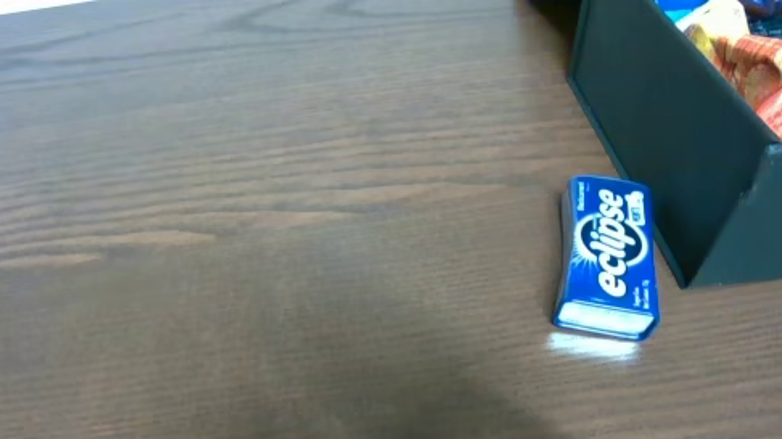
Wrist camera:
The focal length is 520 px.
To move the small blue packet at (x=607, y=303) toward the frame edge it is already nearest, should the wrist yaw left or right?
Left.

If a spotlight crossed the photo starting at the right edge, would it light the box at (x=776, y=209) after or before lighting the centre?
Before.

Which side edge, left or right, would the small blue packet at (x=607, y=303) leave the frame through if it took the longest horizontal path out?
Left.

